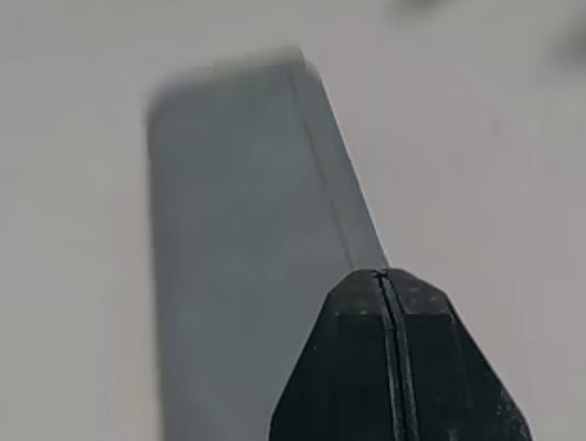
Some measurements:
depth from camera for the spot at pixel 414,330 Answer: ~3.9 in
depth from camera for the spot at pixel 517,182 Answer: ~8.6 in
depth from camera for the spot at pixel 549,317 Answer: ~7.1 in
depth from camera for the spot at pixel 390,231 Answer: ~8.4 in
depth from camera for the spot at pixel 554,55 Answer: ~10.2 in
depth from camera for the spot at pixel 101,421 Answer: ~7.2 in
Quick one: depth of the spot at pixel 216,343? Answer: ~6.4 in
